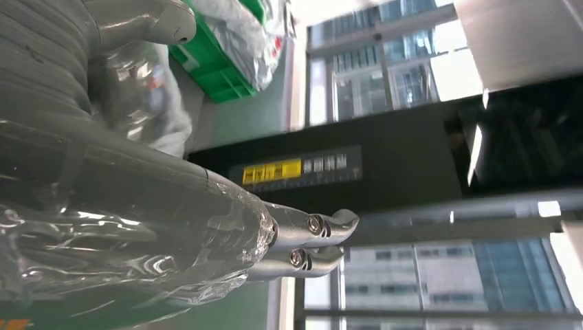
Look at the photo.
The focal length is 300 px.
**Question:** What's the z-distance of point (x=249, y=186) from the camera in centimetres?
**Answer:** 44.0

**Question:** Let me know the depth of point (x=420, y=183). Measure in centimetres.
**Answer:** 35.2

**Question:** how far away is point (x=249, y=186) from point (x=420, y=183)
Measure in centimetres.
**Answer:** 23.3

